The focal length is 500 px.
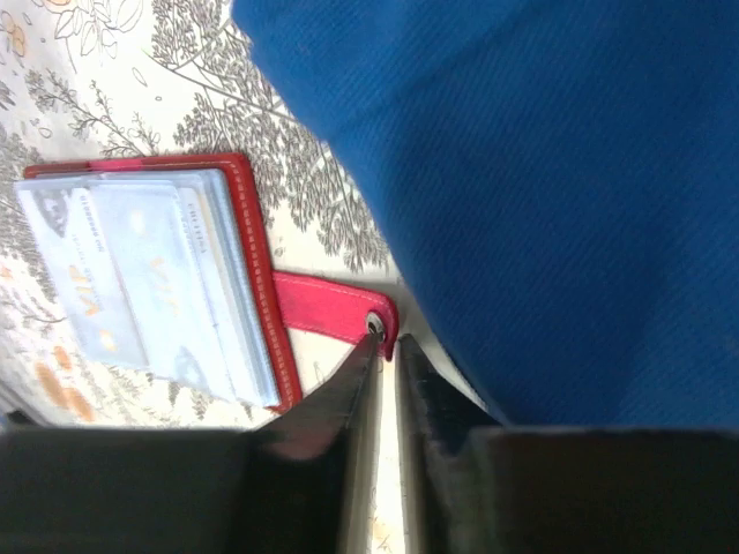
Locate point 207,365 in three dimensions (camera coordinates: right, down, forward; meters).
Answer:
(-0.067, 0.037, 0.209)

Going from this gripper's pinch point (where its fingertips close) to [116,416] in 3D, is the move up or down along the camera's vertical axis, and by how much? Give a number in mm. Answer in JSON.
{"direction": "down", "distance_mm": 69}

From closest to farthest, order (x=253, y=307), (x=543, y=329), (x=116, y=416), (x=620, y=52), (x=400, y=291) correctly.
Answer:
(x=620, y=52) → (x=543, y=329) → (x=400, y=291) → (x=253, y=307) → (x=116, y=416)

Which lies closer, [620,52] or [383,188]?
[620,52]

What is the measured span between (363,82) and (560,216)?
42 mm

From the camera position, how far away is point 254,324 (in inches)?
7.27

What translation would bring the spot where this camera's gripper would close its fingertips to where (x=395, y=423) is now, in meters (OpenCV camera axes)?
(0.004, 0.031, 0.023)

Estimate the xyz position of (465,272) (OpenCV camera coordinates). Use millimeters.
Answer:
(19, -1, 97)

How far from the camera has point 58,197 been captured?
21.9 centimetres

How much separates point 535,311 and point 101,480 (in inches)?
3.06

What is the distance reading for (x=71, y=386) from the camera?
13.89 inches

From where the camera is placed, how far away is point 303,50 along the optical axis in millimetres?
97

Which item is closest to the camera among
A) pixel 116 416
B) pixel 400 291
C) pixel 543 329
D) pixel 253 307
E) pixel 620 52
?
pixel 620 52

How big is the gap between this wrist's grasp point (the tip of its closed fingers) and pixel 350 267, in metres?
0.027

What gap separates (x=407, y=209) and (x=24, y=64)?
217 mm

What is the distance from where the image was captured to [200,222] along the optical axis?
0.573 feet

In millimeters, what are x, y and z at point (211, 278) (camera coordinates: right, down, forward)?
(-57, 1, 185)

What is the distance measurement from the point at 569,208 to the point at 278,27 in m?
0.065

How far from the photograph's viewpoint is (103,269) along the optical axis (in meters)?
0.223

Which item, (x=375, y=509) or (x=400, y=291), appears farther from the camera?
(x=375, y=509)

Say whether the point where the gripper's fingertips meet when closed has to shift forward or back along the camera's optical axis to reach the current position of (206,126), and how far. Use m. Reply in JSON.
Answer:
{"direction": "forward", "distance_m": 0.021}

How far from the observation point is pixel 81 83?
0.204m

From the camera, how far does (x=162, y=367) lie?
0.230 m

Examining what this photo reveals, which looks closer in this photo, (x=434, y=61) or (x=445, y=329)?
(x=434, y=61)

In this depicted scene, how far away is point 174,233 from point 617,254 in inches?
6.06

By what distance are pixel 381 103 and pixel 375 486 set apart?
0.151m

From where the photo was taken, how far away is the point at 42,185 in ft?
0.727
